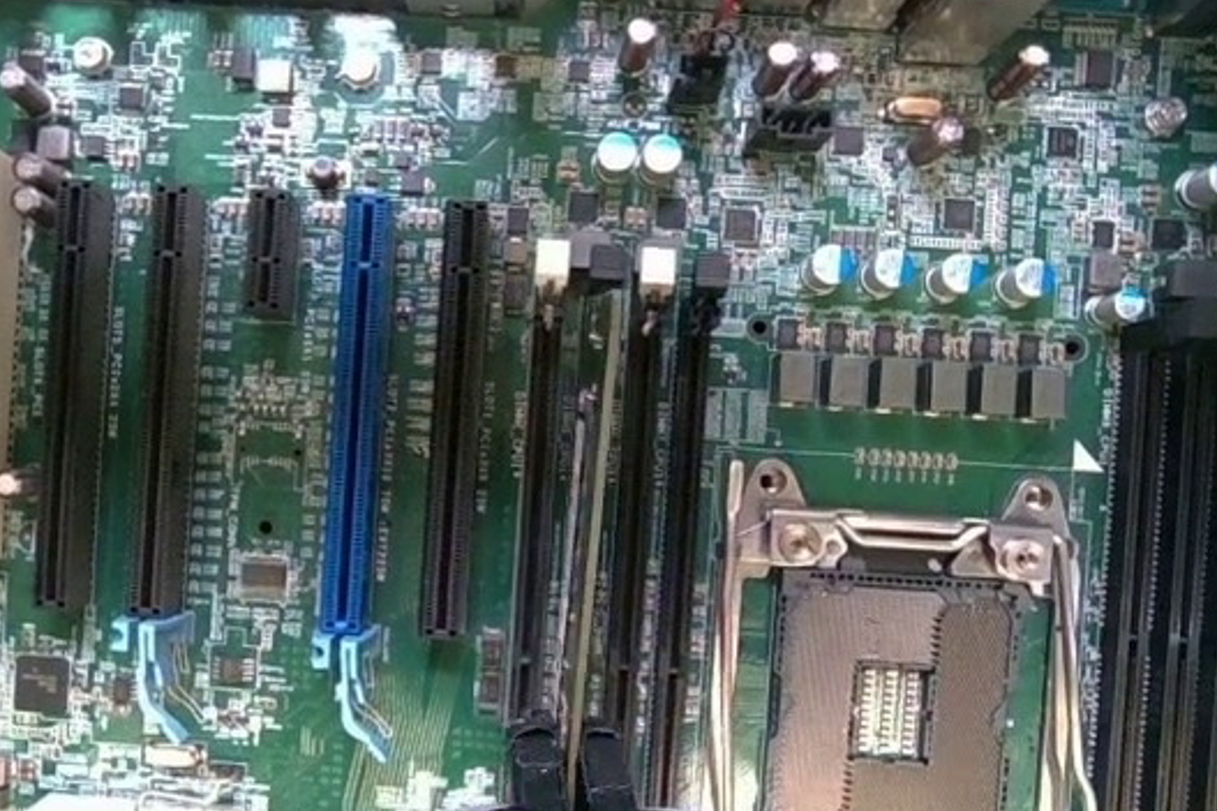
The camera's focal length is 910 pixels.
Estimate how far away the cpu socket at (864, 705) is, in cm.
19.3
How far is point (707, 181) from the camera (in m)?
0.192
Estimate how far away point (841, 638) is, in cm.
19.0
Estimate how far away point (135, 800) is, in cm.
19.5
